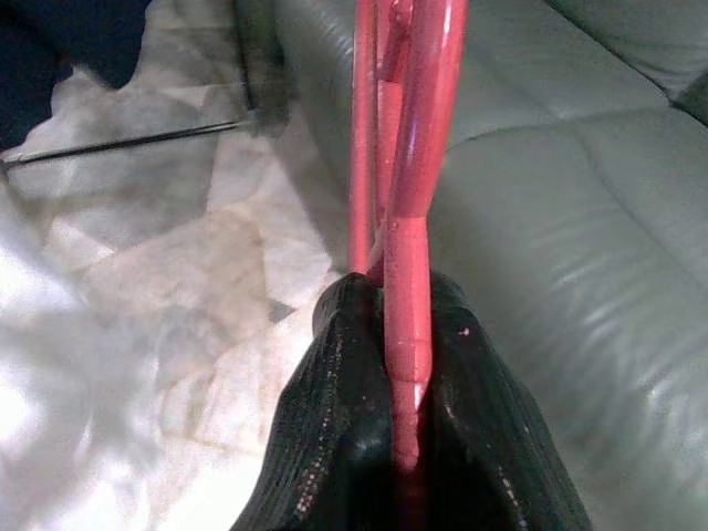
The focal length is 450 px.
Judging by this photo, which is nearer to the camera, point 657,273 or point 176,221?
point 657,273

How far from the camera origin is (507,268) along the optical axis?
20.18 inches

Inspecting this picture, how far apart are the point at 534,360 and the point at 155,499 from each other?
59.2cm

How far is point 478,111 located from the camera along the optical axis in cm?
60.7

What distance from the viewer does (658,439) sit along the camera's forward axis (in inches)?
16.51

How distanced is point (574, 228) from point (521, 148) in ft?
0.443

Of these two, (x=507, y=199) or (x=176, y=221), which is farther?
(x=176, y=221)

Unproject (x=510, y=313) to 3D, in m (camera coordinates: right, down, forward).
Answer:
(0.177, 0.054, 0.511)

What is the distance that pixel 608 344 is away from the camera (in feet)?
1.483

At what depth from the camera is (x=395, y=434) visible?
6.1 centimetres

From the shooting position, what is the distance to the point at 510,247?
1.685 ft

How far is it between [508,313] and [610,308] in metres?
0.103

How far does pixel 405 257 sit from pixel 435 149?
0.016m

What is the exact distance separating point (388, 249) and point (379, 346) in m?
0.015

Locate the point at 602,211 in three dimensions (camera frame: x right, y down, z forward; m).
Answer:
(0.304, -0.068, 0.548)

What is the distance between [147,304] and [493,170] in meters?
0.670

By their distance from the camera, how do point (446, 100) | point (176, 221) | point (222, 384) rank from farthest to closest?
point (176, 221), point (222, 384), point (446, 100)

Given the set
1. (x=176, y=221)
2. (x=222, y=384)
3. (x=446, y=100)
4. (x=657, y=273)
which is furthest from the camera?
(x=176, y=221)

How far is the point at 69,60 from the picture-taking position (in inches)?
20.95

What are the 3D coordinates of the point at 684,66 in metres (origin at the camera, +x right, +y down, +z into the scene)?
(0.591, -0.362, 0.799)

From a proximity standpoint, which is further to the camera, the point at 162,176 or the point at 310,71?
the point at 162,176

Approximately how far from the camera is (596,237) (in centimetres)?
51.6

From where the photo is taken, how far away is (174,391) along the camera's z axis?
0.772 metres
